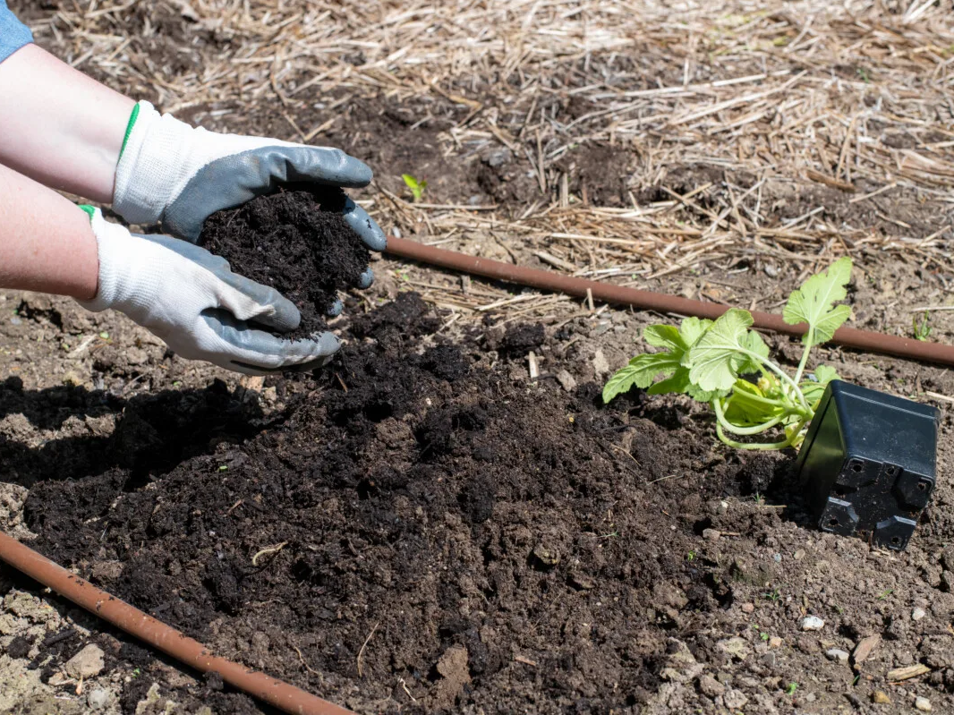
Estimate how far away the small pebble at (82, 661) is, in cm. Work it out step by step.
Edge pixels: (70, 676), (102, 650)
Real size ≈ 10.8 cm
Size in the image = √((102 - 70)² + (676 - 650)²) = 41 px
Focal length ≈ 840 px
Depth = focal length · real size / size in the image = 840 · 10.8 / 41 = 221.3 cm
